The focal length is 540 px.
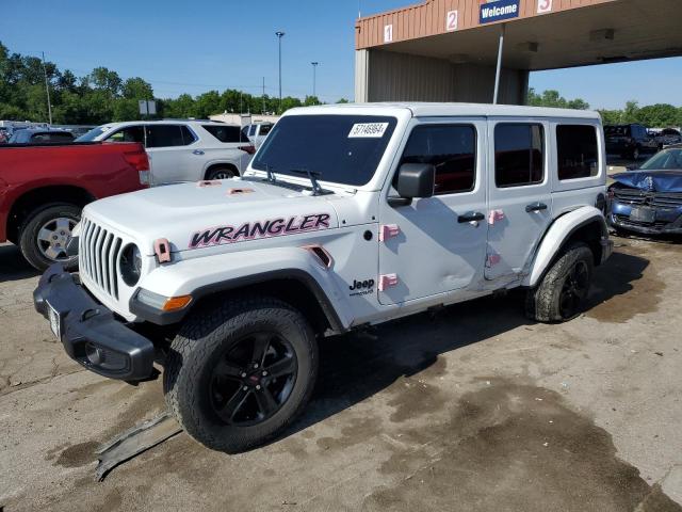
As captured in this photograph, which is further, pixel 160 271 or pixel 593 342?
pixel 593 342

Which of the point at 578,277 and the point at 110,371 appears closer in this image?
the point at 110,371

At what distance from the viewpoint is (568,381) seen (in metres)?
3.96

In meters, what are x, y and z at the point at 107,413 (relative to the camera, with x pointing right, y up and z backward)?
(-1.49, -1.00, -3.42)

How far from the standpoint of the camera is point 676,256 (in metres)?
7.81

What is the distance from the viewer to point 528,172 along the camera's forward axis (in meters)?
4.41

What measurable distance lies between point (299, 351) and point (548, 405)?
5.82ft

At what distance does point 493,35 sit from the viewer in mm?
15078

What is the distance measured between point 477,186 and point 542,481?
2049 mm

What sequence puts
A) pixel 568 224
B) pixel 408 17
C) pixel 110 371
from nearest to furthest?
pixel 110 371
pixel 568 224
pixel 408 17

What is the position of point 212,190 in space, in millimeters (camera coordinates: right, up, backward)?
(-877, 447, -3660)

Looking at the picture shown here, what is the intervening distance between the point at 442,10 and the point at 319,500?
14.1 m

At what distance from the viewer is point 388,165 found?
3.39m

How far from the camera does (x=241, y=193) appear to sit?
3.47m

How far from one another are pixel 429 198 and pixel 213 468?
214 centimetres

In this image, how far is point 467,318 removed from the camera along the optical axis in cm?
518

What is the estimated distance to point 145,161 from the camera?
6395 mm

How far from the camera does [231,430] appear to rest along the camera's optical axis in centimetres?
295

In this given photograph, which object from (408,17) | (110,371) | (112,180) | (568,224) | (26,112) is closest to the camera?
(110,371)

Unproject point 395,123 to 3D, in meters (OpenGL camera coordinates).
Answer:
(0.36, 0.87, -3.52)

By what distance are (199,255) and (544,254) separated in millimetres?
3091

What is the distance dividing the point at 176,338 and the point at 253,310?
1.36 feet

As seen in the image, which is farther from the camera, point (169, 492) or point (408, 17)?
point (408, 17)
